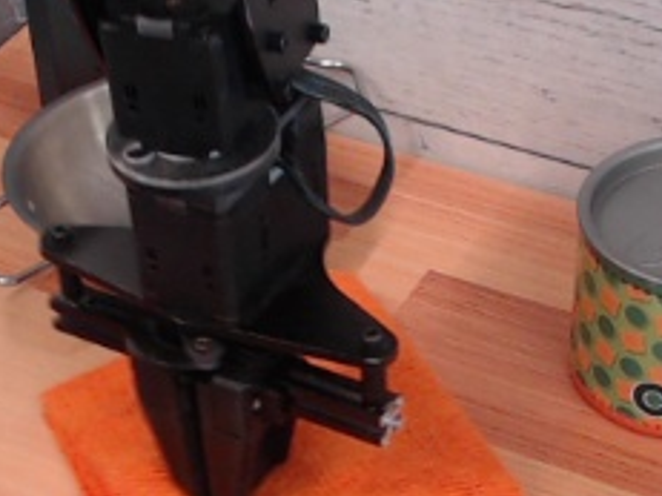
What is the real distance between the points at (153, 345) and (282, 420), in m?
0.038
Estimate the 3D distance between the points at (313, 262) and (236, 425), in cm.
4.5
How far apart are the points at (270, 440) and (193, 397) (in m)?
0.035
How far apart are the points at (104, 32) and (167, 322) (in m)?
0.088
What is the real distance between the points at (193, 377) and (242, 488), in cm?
3.2
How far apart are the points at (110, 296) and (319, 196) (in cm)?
6.6
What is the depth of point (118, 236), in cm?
44.9
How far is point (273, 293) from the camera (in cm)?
42.9
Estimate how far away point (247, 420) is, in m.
0.434
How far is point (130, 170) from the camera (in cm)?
39.0
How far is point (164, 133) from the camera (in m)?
0.389
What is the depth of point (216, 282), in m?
0.412
